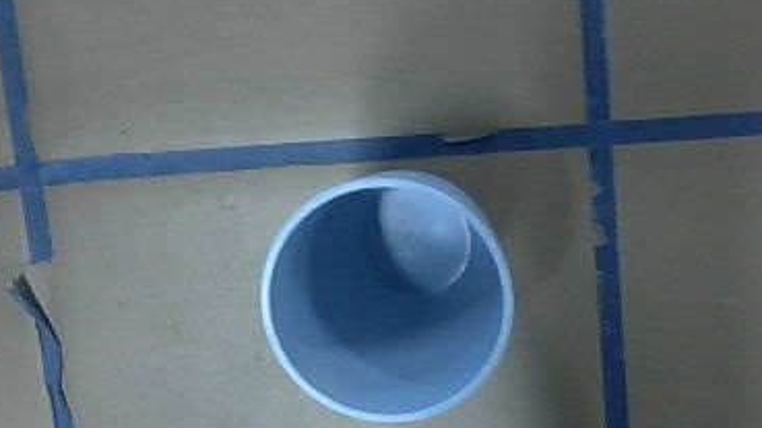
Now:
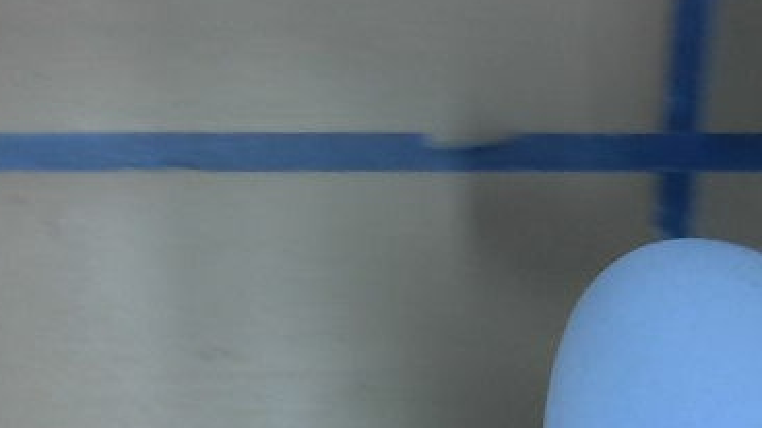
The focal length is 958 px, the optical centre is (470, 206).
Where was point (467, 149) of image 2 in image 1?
[471, 141]
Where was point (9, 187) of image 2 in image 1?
[192, 183]
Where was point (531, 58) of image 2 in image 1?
[504, 83]
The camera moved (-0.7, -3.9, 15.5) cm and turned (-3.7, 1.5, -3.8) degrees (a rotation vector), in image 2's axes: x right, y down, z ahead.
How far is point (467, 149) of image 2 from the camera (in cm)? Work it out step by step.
Match in image 1: (471, 141)
Lens distortion: small
With the camera's turn undone = (471, 141) rotated by (3.7, -1.5, 3.8) degrees = (452, 78)
Disparity in y = 78 − 149 = -71 px
Pixels from centre = 78 − 206 = -128 px
Depth = (focal length × move down − pixels from centre × move ahead) / disparity = (958 × (-3.9) − (-128) × 15.5) / (-71) = (-3736.2 − (-1984)) / (-71) = -1752.2 / (-71) = 24.7 cm
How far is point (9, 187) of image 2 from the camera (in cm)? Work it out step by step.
Match in image 1: (192, 183)
Lens distortion: small
With the camera's turn undone = (192, 183) rotated by (3.7, -1.5, 3.8) degrees = (168, 101)
Disparity in x = 168 − 9 = 159 px
Pixels from centre = 168 − 470 = -302 px
Depth = (focal length × move right − pixels from centre × move ahead) / disparity = (958 × (-0.7) − (-302) × 15.5) / 159 = (-670.6 − (-4681)) / 159 = 4010.4 / 159 = 25.2 cm
